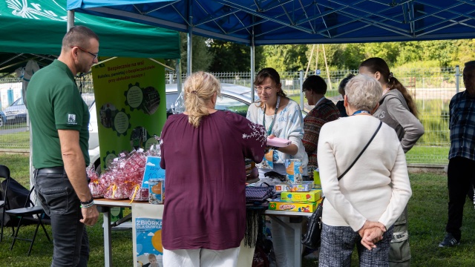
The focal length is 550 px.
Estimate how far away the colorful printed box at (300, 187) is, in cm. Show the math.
Endpoints: (289, 186), (312, 185)
Physical size ≈ 14.7 cm
Size in the image = √((312 − 289)² + (186 − 185)²) = 23 px
Distance = focal length × physical size / size in the image = 550 × 14.7 / 23 = 351.5 cm
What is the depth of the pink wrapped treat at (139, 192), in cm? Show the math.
Endpoints: (128, 197), (148, 197)
Physical size ≈ 13.1 cm
Size in the image = 148 − 128 = 20 px
Distance = focal length × physical size / size in the image = 550 × 13.1 / 20 = 360.2 cm
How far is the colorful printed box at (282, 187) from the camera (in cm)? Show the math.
Endpoints: (274, 188), (289, 187)
Physical size ≈ 9.5 cm
Size in the image = √((289 − 274)² + (188 − 187)²) = 15 px
Distance = focal length × physical size / size in the image = 550 × 9.5 / 15 = 348.3 cm
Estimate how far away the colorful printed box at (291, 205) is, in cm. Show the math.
Endpoints: (268, 207), (317, 206)
Physical size ≈ 30.0 cm
Size in the image = √((317 − 268)² + (207 − 206)²) = 49 px
Distance = focal length × physical size / size in the image = 550 × 30.0 / 49 = 336.7 cm
